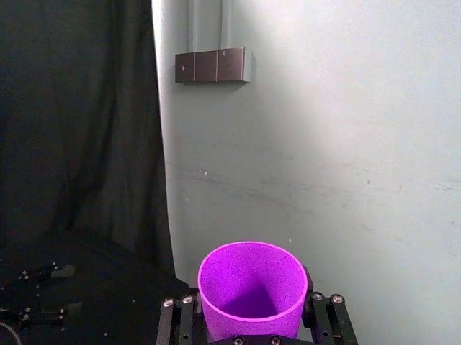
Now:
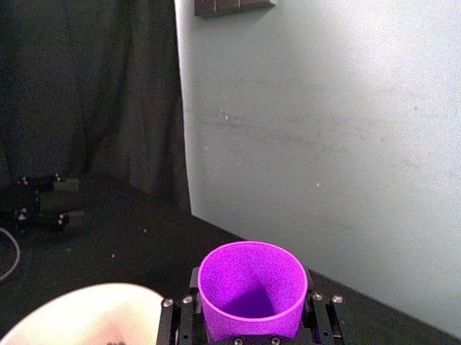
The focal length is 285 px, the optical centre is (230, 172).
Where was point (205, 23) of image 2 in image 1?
[185, 88]
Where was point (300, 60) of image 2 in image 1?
[271, 131]
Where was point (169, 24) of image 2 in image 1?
[151, 90]
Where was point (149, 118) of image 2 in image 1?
[132, 175]
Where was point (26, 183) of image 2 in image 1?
[26, 278]
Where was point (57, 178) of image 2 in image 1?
[55, 267]
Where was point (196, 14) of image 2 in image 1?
[177, 82]
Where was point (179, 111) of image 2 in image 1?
[161, 167]
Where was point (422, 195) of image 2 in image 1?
[378, 255]
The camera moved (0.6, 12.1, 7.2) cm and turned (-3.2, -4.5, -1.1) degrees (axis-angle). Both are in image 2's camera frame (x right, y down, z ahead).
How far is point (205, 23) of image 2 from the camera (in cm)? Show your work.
Match in image 1: (185, 88)
Lens distortion: small
With the camera's turn undone = (185, 88) rotated by (3.2, 4.5, 1.1) degrees = (209, 71)
Shift in y = 71 - 23 = 48 px
Pixels from centre = 71 - 172 = -101 px
Depth = (focal length * move down - pixels from centre * move ahead) / shift = (285 * 12.1 - (-101) * 7.2) / 48 = (3448.5 - (-727.2)) / 48 = 4175.7 / 48 = 87.0 cm
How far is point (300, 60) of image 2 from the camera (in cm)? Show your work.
Match in image 1: (271, 131)
Lens distortion: small
With the camera's turn undone = (271, 131) rotated by (3.2, 4.5, 1.1) degrees = (296, 115)
Shift in y = 115 - 60 = 55 px
Pixels from centre = 115 - 172 = -57 px
Depth = (focal length * move down - pixels from centre * move ahead) / shift = (285 * 12.1 - (-57) * 7.2) / 55 = (3448.5 - (-410.4)) / 55 = 3858.9 / 55 = 70.2 cm
